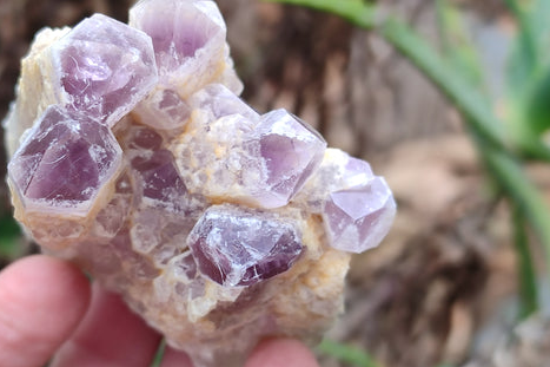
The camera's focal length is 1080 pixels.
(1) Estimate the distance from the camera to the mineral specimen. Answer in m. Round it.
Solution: 0.22 meters
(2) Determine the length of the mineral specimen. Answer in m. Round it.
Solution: 0.08 meters
